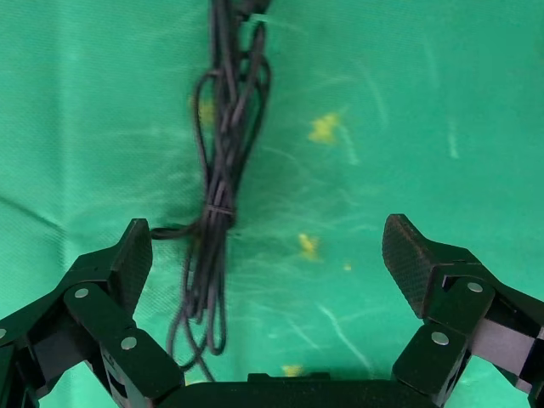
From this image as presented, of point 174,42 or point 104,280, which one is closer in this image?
point 104,280

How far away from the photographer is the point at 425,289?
4.69 inches

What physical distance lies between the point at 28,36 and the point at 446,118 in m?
0.19

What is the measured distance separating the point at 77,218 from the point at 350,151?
12.8 centimetres

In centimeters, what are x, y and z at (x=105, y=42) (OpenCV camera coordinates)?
(-6.4, -6.2, 13.8)

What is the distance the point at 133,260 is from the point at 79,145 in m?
0.06

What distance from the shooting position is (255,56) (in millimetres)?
152

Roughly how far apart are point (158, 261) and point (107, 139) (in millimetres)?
60

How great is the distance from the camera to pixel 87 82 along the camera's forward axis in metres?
0.14

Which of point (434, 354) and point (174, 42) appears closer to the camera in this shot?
point (434, 354)

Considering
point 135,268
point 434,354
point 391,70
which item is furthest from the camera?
point 391,70

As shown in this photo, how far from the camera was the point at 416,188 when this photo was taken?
19.8 cm

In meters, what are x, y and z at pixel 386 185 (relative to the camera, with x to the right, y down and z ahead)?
(0.057, -0.009, 0.192)

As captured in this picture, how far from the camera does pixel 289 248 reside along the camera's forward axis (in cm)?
18.7

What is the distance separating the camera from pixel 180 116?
0.15m

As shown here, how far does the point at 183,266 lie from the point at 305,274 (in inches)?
2.50

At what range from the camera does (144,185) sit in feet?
0.52

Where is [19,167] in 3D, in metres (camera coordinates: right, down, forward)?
(-0.101, -0.015, 0.141)

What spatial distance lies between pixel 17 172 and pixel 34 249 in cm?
3.4

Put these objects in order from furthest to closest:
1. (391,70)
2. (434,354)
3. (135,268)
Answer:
1. (391,70)
2. (135,268)
3. (434,354)

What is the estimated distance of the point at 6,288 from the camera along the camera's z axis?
0.500ft

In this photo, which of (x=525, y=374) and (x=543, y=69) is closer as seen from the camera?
(x=525, y=374)

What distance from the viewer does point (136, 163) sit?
154 mm
